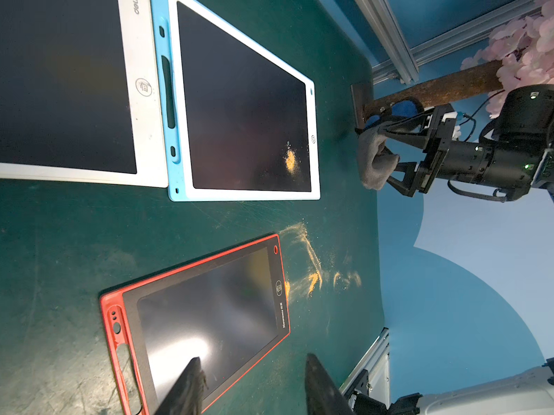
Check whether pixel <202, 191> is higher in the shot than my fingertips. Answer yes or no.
Yes
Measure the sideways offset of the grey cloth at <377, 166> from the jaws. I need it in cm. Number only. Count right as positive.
+21.8
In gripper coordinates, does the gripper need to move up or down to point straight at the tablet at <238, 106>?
up
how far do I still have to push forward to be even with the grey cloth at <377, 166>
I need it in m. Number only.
0.347
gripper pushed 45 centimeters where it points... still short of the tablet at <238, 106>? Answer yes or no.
No
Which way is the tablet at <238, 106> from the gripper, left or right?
left
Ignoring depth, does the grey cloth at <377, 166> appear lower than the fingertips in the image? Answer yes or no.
No
